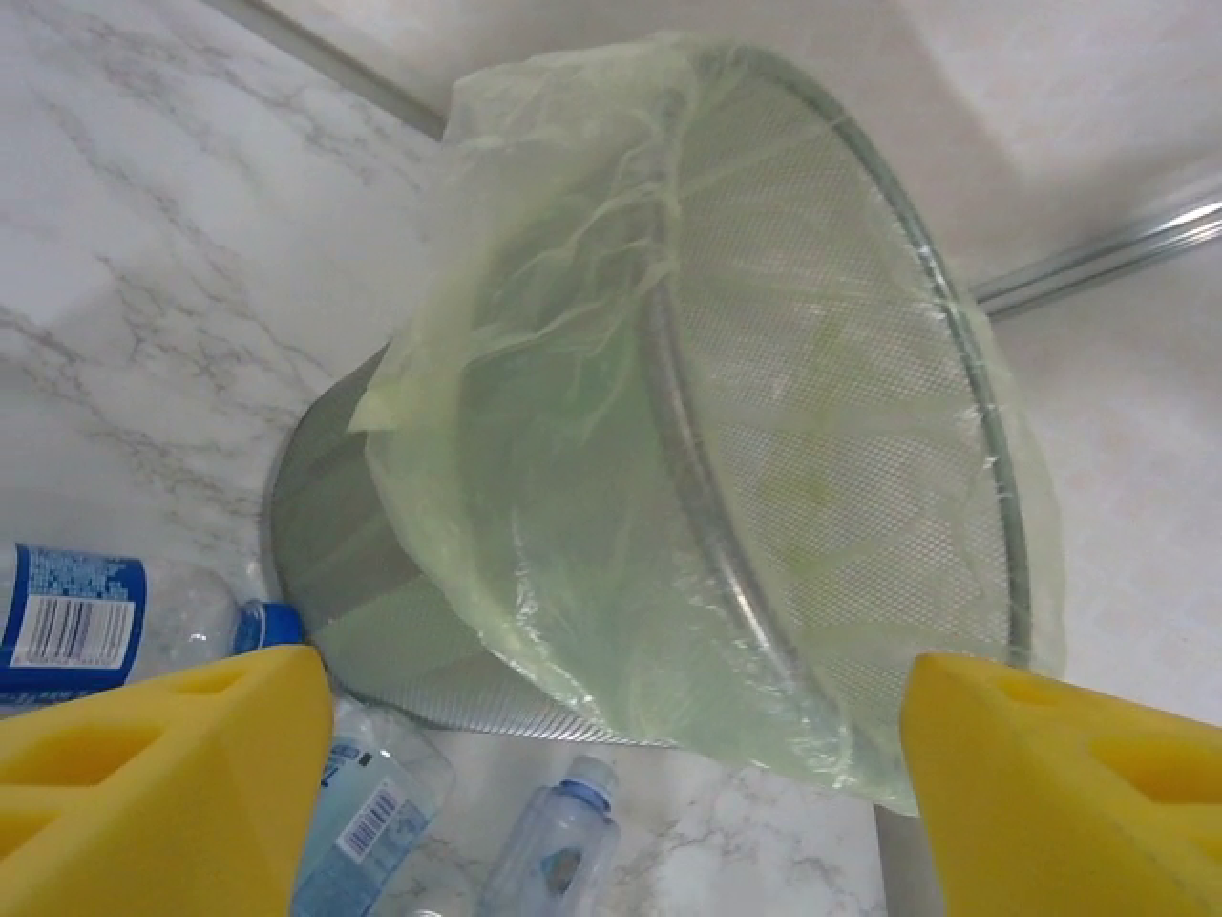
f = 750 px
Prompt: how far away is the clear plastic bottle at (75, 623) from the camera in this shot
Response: 10.3 inches

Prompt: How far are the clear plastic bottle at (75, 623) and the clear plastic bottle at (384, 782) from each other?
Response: 5.5 inches

